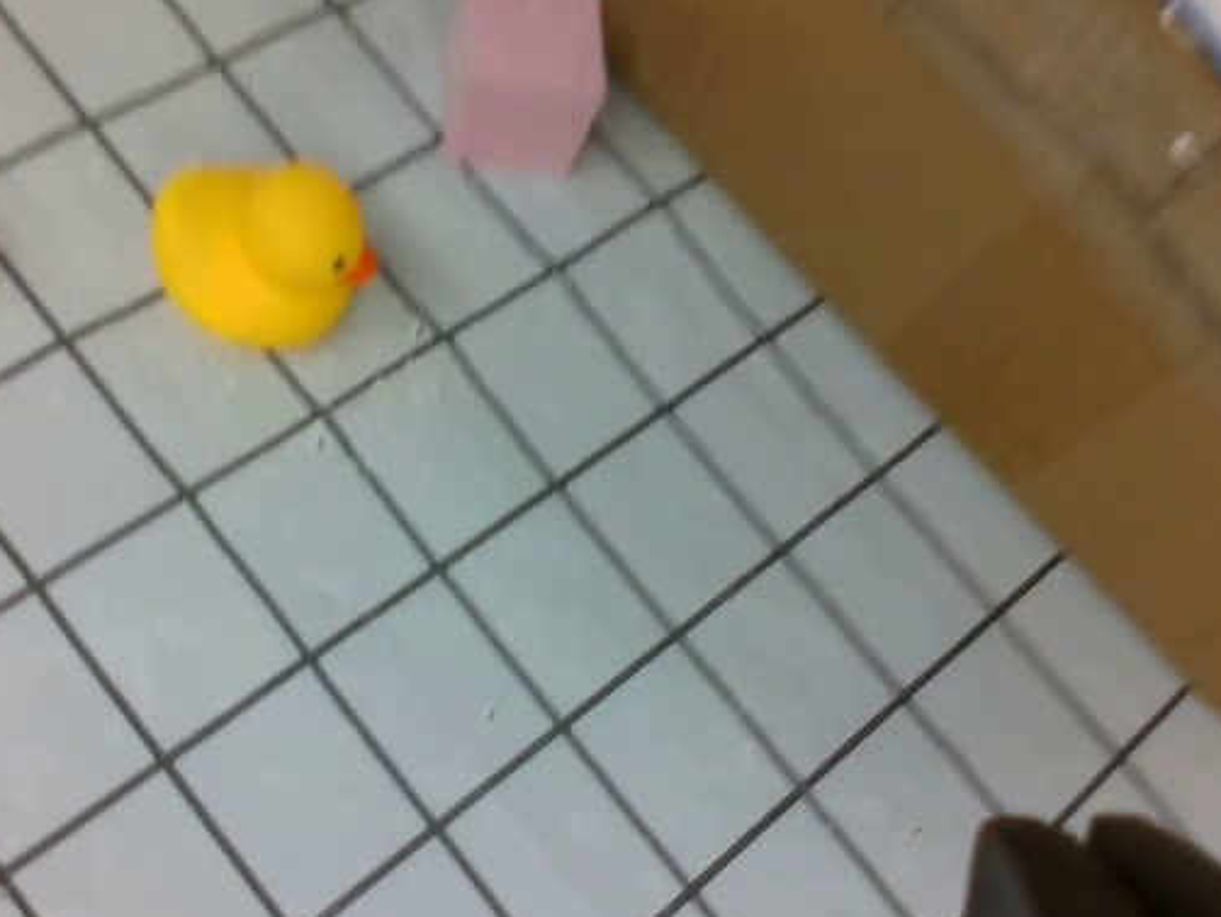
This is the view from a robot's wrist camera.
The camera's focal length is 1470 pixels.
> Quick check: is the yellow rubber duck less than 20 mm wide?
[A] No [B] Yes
[A]
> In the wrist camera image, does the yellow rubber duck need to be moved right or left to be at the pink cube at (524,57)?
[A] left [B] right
[B]
